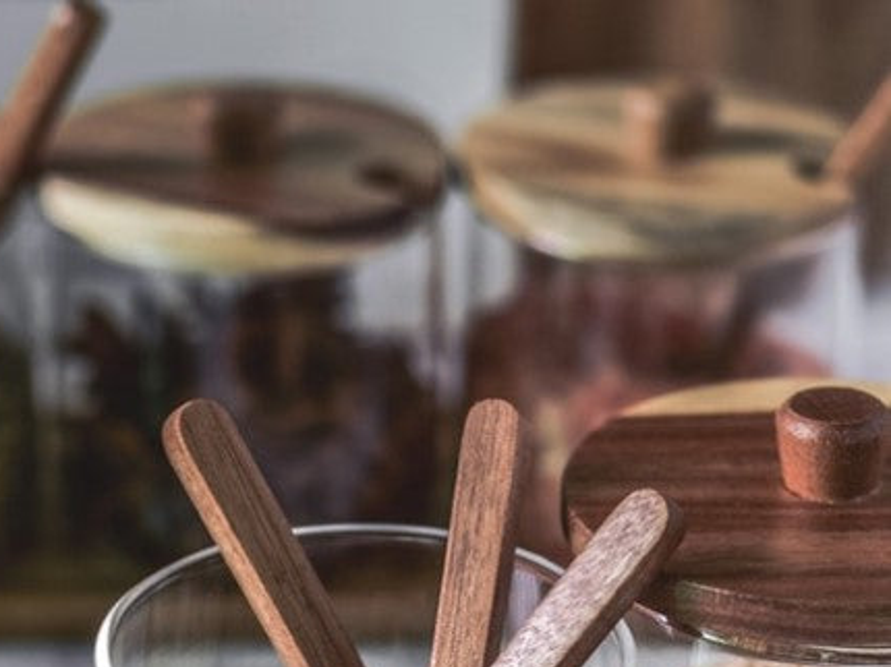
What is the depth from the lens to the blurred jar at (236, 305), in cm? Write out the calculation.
Edge pixels: (158, 85), (158, 565)
True span parallel to the image plane ≈ 10.1 cm
Apparent span = 565 - 85 = 480 px
Focal length ≈ 4240 px
Distance = focal length · true span / apparent span = 4240 · 10.1 / 480 = 89.2 cm
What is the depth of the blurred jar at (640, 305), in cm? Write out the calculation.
Edge pixels: (559, 80), (556, 555)
True span parallel to the image plane ≈ 10.1 cm
Apparent span = √((559 - 556)² + (555 - 80)²) = 475 px
Distance = focal length · true span / apparent span = 4240 · 10.1 / 475 = 90.2 cm
